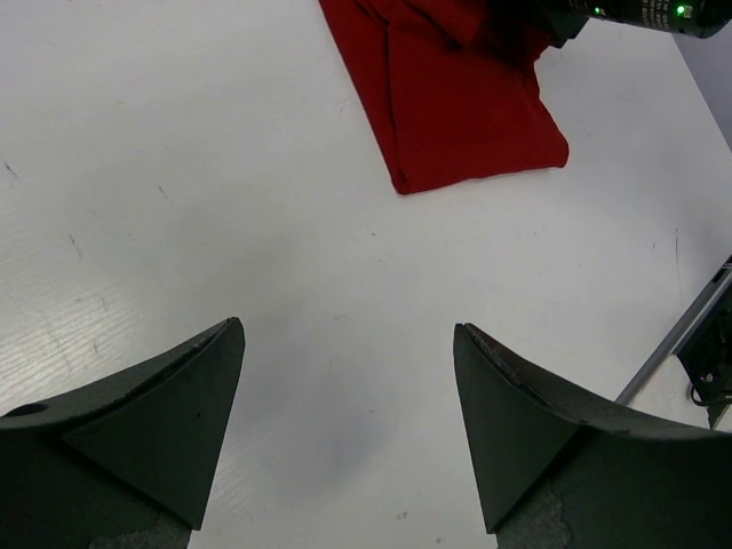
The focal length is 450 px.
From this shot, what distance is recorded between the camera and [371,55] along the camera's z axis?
0.389 metres

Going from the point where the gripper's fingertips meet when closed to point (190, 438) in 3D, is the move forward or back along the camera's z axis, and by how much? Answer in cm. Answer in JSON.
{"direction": "back", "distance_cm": 4.3}

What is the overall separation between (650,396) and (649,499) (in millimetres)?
520

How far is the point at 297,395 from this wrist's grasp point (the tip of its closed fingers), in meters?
0.193

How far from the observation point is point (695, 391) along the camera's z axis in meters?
0.514

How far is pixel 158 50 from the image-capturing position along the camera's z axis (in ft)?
1.059

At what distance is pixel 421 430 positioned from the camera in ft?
1.189

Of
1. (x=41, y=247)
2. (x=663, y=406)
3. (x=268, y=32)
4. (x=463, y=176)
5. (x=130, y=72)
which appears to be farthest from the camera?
(x=663, y=406)

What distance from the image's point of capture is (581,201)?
0.491 meters

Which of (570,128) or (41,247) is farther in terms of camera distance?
(570,128)

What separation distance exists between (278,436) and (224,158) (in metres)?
0.205

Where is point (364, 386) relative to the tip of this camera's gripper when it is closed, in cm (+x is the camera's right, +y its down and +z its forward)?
(0.6, 6.7, 19.9)

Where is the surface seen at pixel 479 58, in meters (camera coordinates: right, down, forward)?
(0.112, -0.213, 0.432)

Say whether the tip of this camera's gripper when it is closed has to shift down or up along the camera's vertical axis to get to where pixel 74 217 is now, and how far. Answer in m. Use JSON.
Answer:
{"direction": "up", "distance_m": 0.056}

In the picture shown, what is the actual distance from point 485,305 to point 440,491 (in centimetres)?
16.3

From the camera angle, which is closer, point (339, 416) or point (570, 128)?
point (339, 416)

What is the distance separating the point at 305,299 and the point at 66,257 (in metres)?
0.158

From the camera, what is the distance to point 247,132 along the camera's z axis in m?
0.341

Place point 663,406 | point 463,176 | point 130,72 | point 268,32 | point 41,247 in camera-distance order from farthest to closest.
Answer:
1. point 663,406
2. point 463,176
3. point 268,32
4. point 130,72
5. point 41,247

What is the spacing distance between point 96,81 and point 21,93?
4.4cm

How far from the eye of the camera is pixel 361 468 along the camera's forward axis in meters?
0.336

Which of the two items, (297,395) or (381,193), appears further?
(381,193)

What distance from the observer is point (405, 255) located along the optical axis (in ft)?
1.255

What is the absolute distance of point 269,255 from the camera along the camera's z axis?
13.11 inches

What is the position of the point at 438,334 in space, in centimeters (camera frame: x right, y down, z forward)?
(6.4, 4.9, 38.4)

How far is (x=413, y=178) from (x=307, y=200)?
98 mm

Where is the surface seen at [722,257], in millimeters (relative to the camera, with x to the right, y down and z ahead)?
(484, -26, 598)
